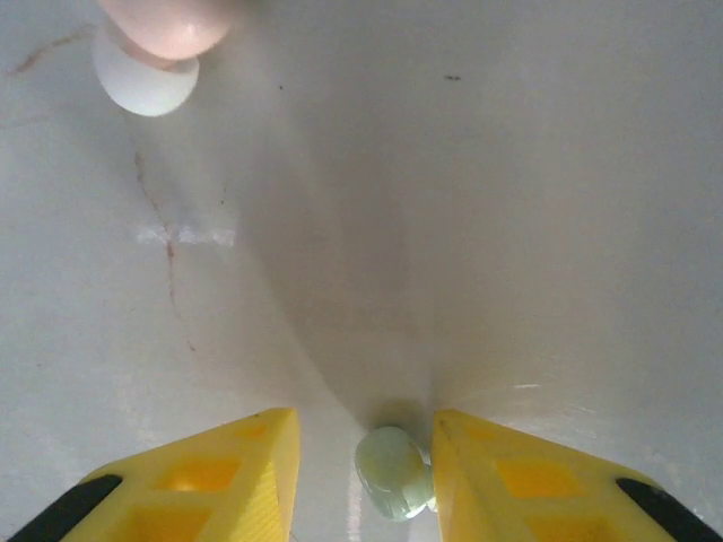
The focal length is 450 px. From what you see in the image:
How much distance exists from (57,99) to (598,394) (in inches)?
4.27

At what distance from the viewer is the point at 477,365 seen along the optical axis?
3.42 inches

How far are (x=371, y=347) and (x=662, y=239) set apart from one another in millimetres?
53

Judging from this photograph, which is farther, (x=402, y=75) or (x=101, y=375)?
(x=101, y=375)

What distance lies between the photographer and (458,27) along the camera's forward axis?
56 mm

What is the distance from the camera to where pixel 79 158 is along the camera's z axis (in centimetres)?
7.1

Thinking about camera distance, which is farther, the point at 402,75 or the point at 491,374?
the point at 491,374

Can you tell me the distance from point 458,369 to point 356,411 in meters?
0.025

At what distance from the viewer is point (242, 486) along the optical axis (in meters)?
0.061

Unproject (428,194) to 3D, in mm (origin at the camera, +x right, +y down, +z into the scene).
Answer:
(11, -12, 69)

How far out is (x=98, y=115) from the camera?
0.067 m

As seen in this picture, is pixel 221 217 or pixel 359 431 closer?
pixel 221 217

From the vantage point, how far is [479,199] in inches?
2.70

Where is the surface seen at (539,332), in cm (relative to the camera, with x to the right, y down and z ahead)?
(3.3, 1.1, 8.1)

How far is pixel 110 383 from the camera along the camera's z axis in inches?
3.90

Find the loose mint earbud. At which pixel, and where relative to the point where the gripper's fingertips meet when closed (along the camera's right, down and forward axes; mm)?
(392,472), offset (6, 9, 0)

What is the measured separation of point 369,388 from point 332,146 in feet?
0.168

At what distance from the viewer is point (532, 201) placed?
2.68 inches
